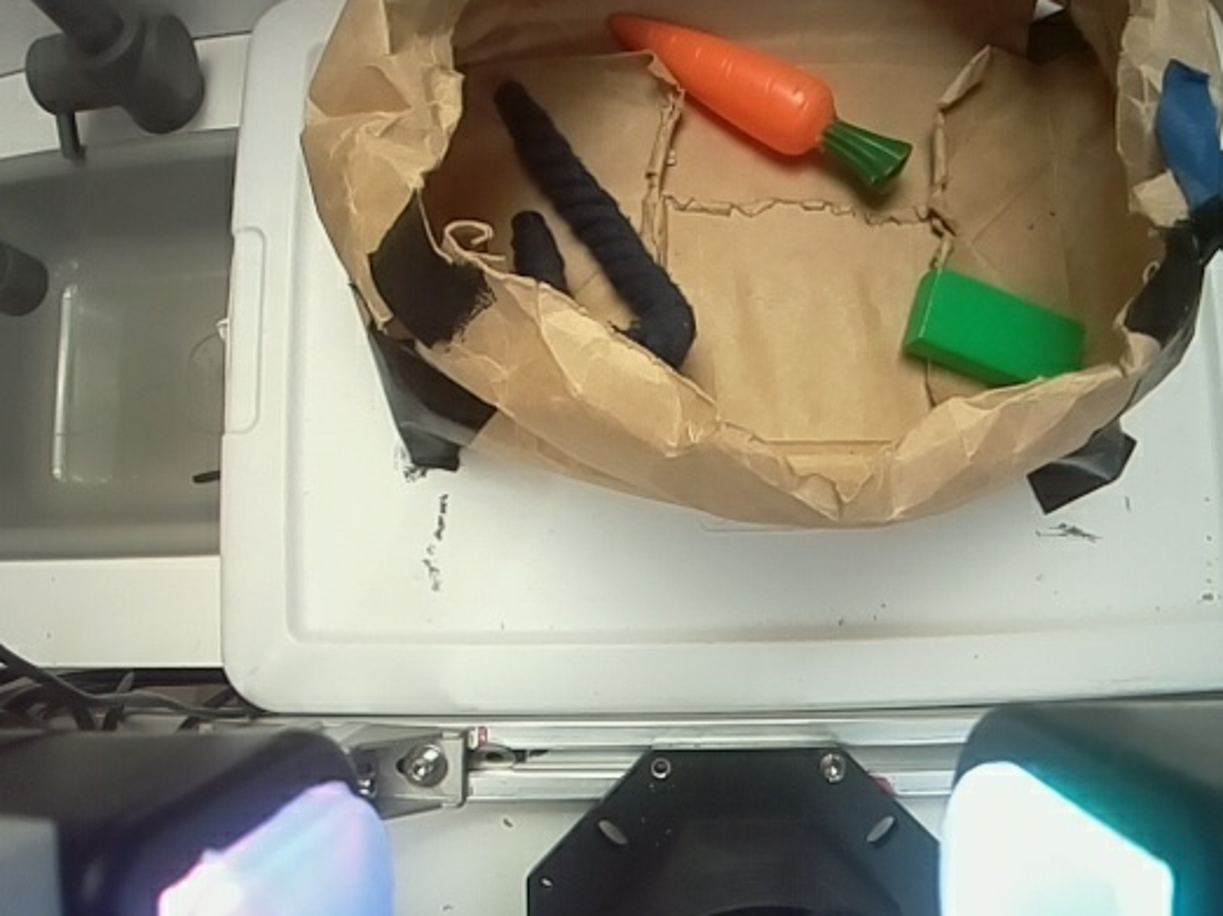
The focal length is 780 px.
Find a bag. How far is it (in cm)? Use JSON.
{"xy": [797, 418], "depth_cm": 28.5}
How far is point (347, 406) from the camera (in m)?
0.296
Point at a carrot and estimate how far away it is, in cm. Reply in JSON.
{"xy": [781, 106], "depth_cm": 27.7}
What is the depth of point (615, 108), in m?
0.298
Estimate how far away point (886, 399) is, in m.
0.285
